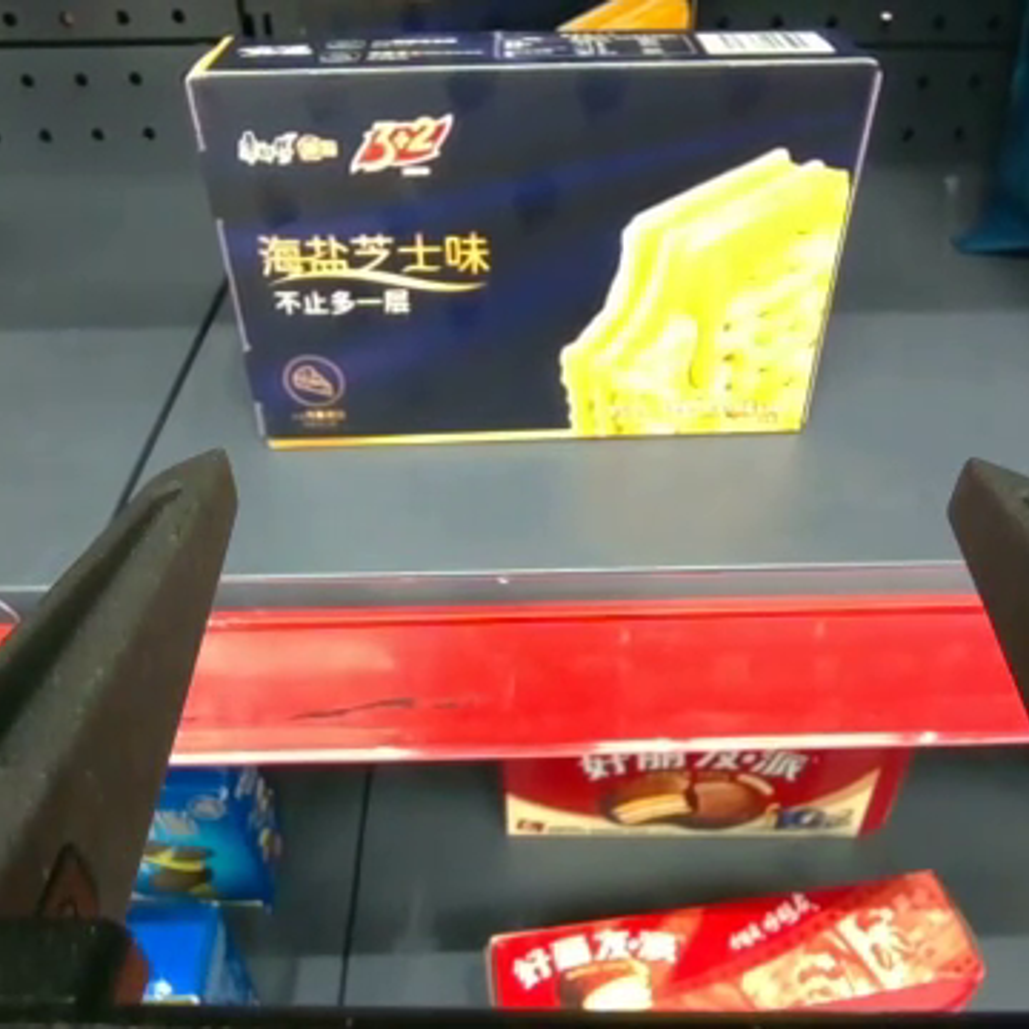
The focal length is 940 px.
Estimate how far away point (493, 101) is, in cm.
27.9
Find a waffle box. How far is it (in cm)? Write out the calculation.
Pixel: (533, 210)
Edge pixels: (223, 244), (845, 226)
Apparent size = √((845 − 223)² + (244 − 226)²) = 622 px
Real size ≈ 20.4 cm
Depth = focal length × real size / apparent size = 940 × 20.4 / 622 = 30.8 cm
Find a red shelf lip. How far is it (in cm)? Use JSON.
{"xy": [484, 681], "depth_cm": 29.7}
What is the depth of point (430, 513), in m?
0.312
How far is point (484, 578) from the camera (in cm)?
28.9
